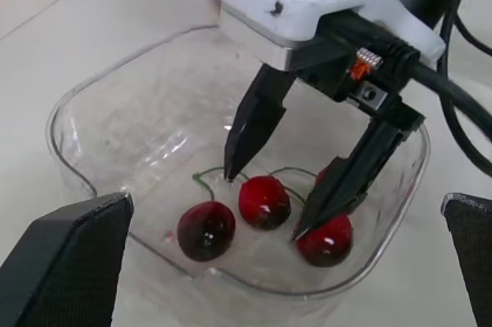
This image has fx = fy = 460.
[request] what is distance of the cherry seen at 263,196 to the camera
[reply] about 24.9 centimetres
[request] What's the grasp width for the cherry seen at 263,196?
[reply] about 2.8 centimetres
